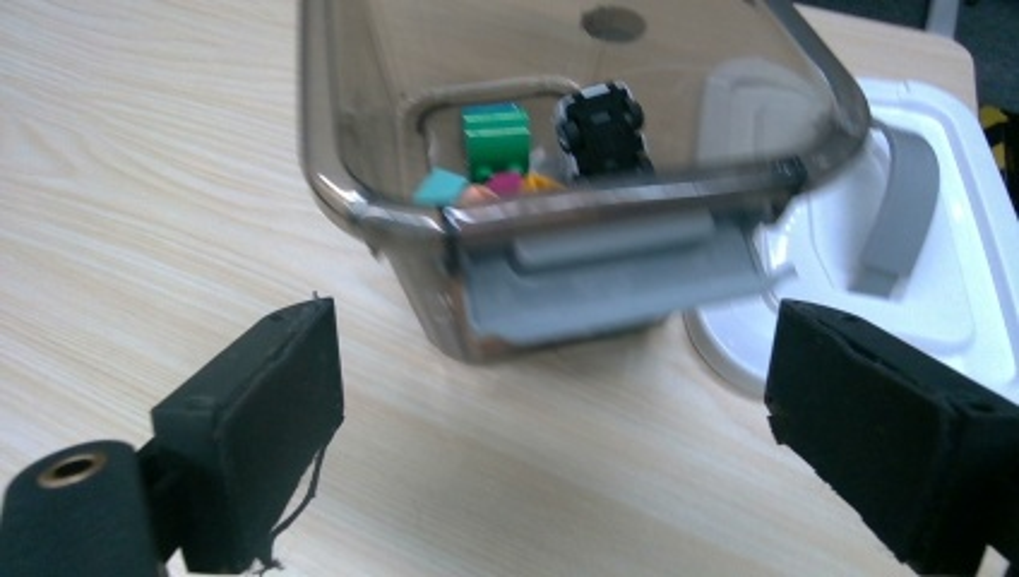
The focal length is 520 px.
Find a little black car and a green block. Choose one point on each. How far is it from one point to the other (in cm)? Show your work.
Little black car: at (606, 128), depth ≈ 26.4 cm
Green block: at (496, 138), depth ≈ 24.8 cm
Gap in the image plane ≈ 5.6 cm
Depth gap = 26.4 - 24.8 = 1.6 cm
Distance = √(gap in the image plane² + depth gap²) = √(5.6² + 1.6²) = 5.8 cm
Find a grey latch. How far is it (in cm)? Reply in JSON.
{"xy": [602, 282], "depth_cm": 13.9}
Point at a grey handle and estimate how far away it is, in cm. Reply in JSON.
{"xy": [897, 222], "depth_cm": 24.6}
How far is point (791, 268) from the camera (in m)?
0.267
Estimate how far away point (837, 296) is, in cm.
25.6
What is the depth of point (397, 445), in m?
0.226
